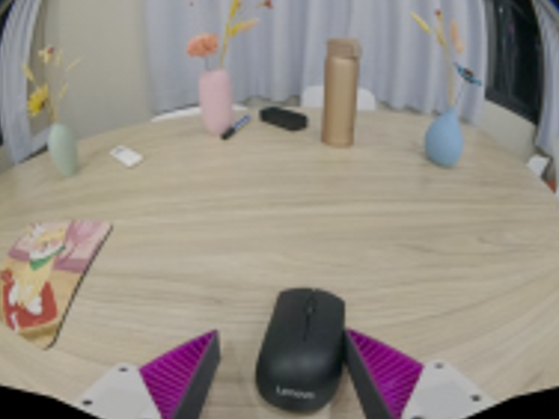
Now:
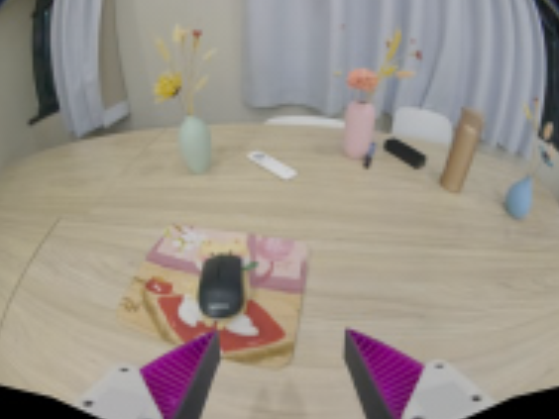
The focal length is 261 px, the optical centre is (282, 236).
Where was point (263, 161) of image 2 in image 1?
[119, 154]
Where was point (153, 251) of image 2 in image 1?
[13, 247]
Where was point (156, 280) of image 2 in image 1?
[6, 271]
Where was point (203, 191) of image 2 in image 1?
[62, 191]
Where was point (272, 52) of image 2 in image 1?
[170, 54]
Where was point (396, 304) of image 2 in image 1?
[184, 283]
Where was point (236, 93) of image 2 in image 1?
[143, 102]
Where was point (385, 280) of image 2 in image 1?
[180, 253]
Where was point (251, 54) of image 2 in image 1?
[150, 61]
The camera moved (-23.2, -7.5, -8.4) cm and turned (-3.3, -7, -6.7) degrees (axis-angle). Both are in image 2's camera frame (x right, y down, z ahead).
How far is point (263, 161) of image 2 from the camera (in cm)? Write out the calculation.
Match in image 1: (119, 154)
Lens distortion: too large to triangulate
Depth ≈ 58.3 cm
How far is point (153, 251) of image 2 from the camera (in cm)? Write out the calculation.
Match in image 1: (13, 247)
Lens distortion: too large to triangulate
Depth ≈ 39.2 cm
